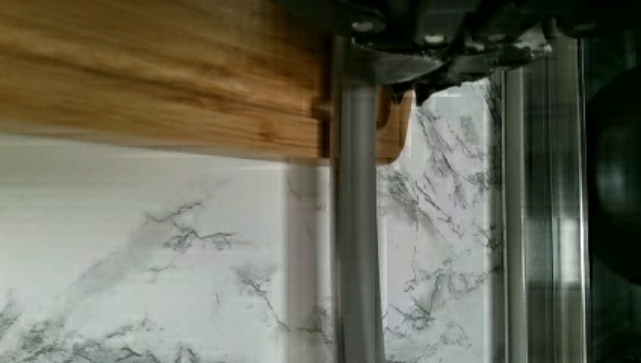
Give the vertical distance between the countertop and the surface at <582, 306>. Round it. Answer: Its height is 2 inches.
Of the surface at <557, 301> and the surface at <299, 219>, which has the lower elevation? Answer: It's the surface at <299, 219>.
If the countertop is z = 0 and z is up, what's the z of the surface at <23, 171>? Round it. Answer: Its height is 0 inches.
